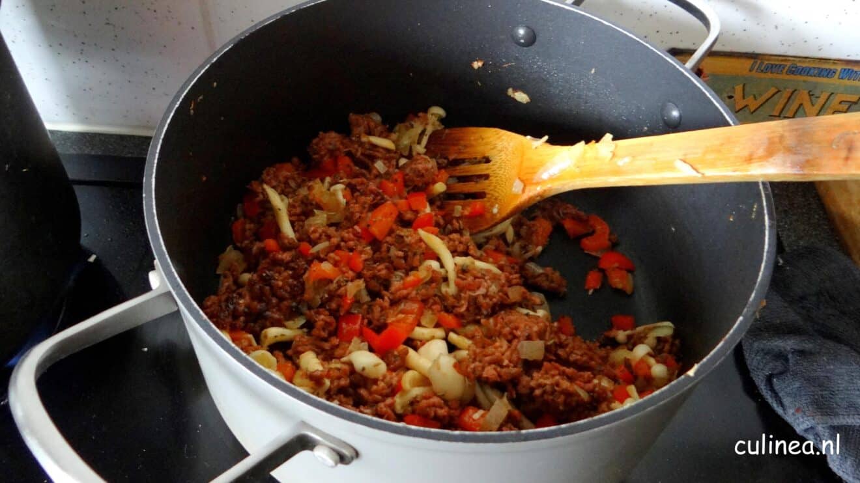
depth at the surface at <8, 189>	16 inches
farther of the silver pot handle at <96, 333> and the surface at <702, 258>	the surface at <702, 258>
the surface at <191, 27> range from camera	19 inches
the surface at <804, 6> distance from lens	18 inches
